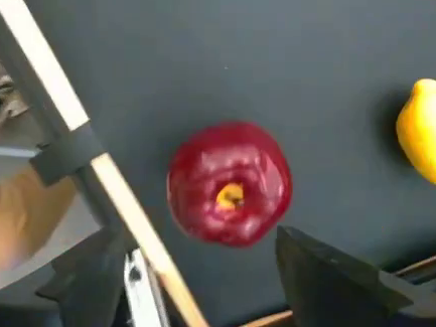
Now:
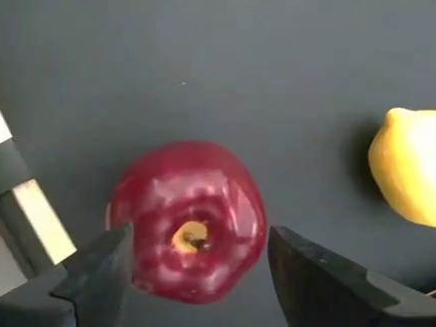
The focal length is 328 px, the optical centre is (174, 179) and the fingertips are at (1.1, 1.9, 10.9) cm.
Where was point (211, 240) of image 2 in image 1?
[245, 198]
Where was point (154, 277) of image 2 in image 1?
[203, 226]
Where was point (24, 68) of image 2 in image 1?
[94, 62]
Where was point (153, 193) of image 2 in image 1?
[201, 164]
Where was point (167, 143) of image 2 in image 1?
[213, 123]
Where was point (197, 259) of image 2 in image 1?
[236, 212]
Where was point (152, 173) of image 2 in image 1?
[201, 148]
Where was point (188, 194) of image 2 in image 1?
[228, 164]
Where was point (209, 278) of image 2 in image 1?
[245, 227]
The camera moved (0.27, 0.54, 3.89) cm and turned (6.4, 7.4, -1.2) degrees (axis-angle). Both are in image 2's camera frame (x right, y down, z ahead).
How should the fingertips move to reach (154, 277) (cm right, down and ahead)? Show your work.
Same point in image 1: (203, 226)
Lens distortion: small
With the camera's turn undone = (203, 226) rotated by (-6.4, -7.4, 1.2) degrees = (159, 264)
Parallax in y = 264 − 277 = -13 px
Pixels from centre = 264 − 179 = 85 px
Depth = (focal length × move down − pixels from centre × move ahead) ÷ parallax = (328 × 0.54 − 85 × 3.89) ÷ (-13) = (177.12 − 330.65) ÷ (-13) = -153.53 ÷ (-13) = 11.8 cm
Right of the camera = (x − centre x) × depth ÷ focal length = (154 − 174) × 11.8 ÷ 328 = -0.7 cm
Down from the camera = (y − centre y) × depth ÷ focal length = (277 − 179) × 11.8 ÷ 328 = 3.5 cm
Offset = (right, down, depth) − fingertips = (-0.7, 3.5, 11.8) − (1.1, 1.9, 10.9) = (-1.8, 1.6, 0.9) cm
Would closing now pinch that exact spot? no
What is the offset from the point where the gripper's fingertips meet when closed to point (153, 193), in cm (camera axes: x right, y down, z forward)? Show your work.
Same point in image 1: (201, 164)
Lens distortion: small, but the parallax is too slight for a reliable depth
Estimated depth ≈ 12.0 cm
Right of the camera = (x − centre x) × depth ÷ focal length = (153 − 174) × 12.0 ÷ 328 = -0.8 cm
Down from the camera = (y − centre y) × depth ÷ focal length = (193 − 179) × 12.0 ÷ 328 = 0.5 cm
Offset = (right, down, depth) − fingertips = (-0.8, 0.5, 12.0) − (1.1, 1.9, 10.9) = (-1.9, -1.4, 1.1) cm
Would closing now pinch that exact spot? maybe
